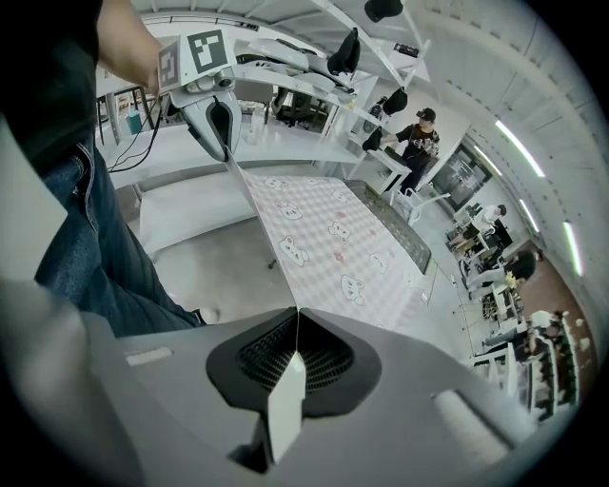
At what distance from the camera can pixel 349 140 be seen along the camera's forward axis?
56.95 inches

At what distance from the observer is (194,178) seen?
41.61 inches

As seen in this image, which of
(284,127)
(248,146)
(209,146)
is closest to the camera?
(209,146)

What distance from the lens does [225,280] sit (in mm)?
893

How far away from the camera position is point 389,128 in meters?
3.104

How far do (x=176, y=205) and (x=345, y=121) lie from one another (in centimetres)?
183.6

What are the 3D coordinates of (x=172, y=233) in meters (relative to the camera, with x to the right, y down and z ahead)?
(-0.850, -0.036, 0.736)

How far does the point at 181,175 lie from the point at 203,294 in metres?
1.047

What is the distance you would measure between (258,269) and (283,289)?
0.764 ft

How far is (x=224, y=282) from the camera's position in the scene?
878 mm

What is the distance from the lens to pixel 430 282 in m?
1.517

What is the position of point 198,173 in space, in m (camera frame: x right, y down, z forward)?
(-0.979, -0.605, 1.083)

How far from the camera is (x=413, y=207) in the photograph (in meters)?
1.245

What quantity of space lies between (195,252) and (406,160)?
2474mm

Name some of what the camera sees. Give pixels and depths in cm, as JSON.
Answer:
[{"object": "tablecloth", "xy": [327, 238], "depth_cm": 45.1}]

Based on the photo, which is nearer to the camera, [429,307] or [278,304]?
[278,304]

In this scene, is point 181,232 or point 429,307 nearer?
point 181,232

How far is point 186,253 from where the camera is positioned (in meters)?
0.882
